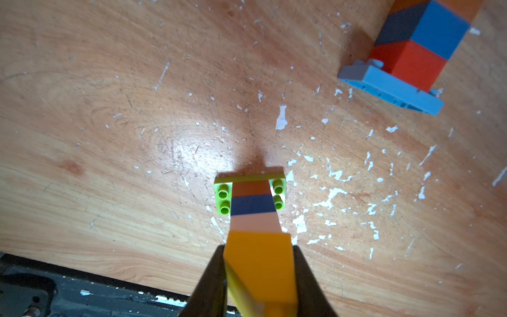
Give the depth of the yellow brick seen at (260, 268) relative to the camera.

2.9 in

